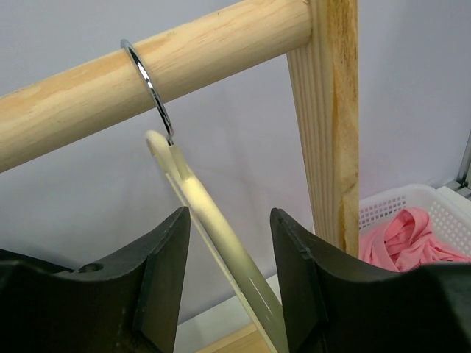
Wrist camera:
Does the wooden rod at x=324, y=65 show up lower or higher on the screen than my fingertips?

higher

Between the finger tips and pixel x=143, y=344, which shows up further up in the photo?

the finger tips

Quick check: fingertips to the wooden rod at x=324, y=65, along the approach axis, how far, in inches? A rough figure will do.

about 2 inches

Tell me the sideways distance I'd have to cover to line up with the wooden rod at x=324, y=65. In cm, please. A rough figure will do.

4 centimeters to the right

